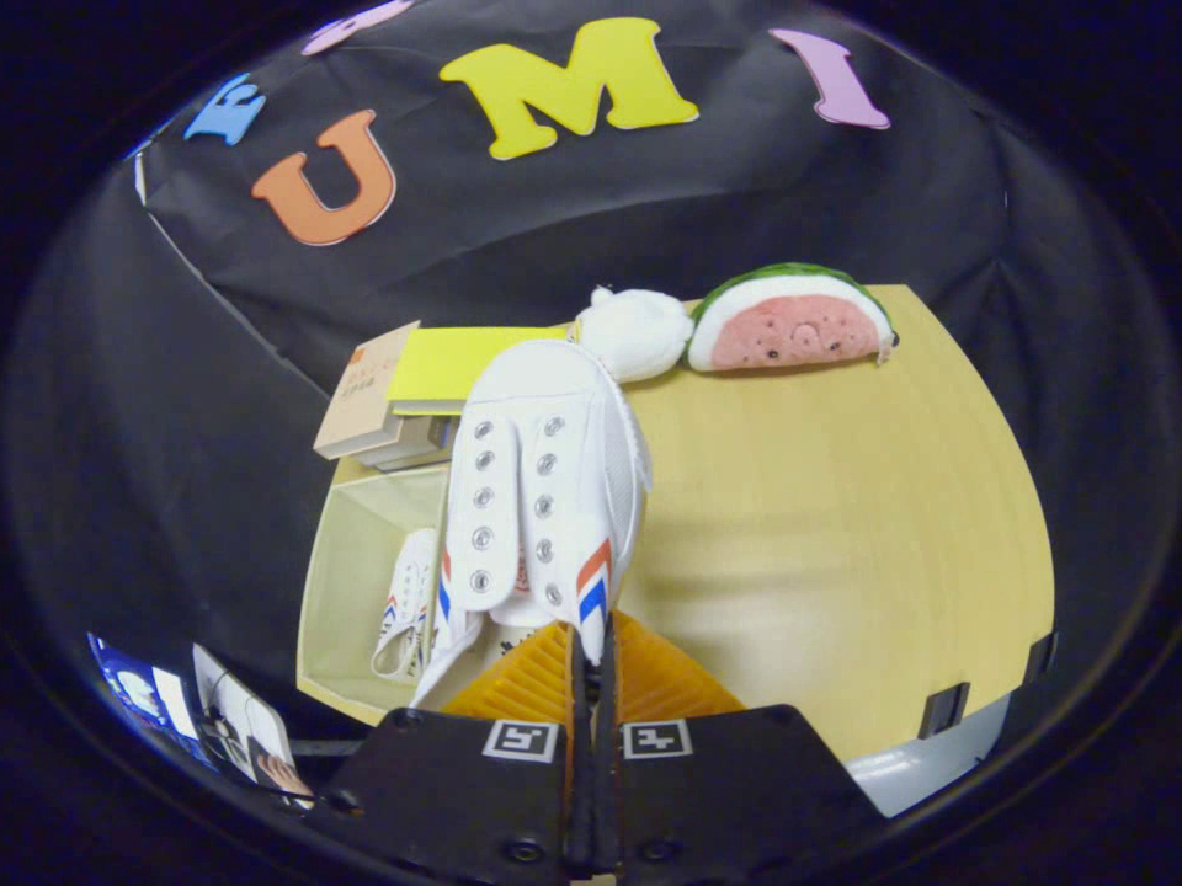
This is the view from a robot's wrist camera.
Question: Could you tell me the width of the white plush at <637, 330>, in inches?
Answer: Roughly 5.8 in

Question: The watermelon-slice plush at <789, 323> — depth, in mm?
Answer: Roughly 417 mm

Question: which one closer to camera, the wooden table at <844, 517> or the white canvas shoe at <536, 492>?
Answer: The white canvas shoe

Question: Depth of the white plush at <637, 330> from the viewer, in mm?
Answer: Roughly 484 mm

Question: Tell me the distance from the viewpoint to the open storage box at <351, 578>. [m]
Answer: Roughly 0.393 m

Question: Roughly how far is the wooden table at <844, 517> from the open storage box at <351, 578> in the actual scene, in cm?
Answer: Roughly 57.6 cm

